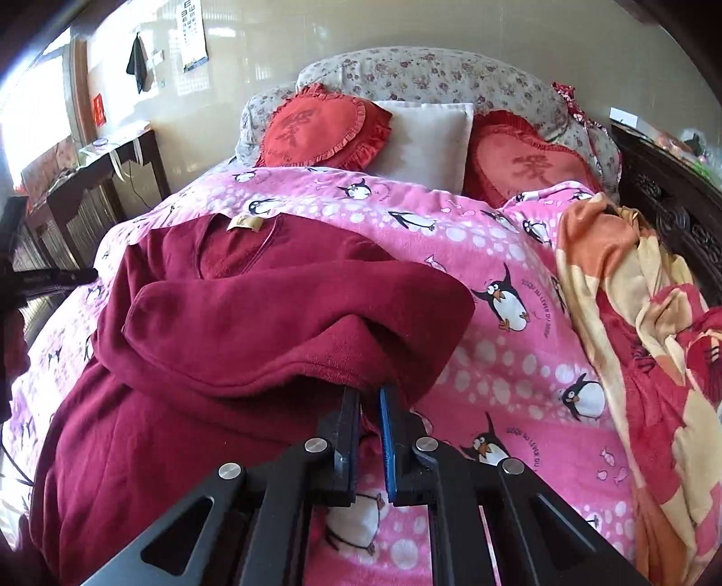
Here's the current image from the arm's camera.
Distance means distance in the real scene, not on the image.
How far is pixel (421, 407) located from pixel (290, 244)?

Approx. 186 millimetres.

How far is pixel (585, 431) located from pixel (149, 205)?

Approx. 2429 millimetres.

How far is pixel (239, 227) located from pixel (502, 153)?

Approx. 680 millimetres.

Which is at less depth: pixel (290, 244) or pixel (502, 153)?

Pixel (290, 244).

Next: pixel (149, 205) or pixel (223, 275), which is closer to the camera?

Pixel (223, 275).

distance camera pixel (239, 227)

Approx. 280 millimetres.

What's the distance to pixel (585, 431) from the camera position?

Approx. 172 millimetres.

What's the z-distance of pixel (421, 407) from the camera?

Approx. 184 millimetres.

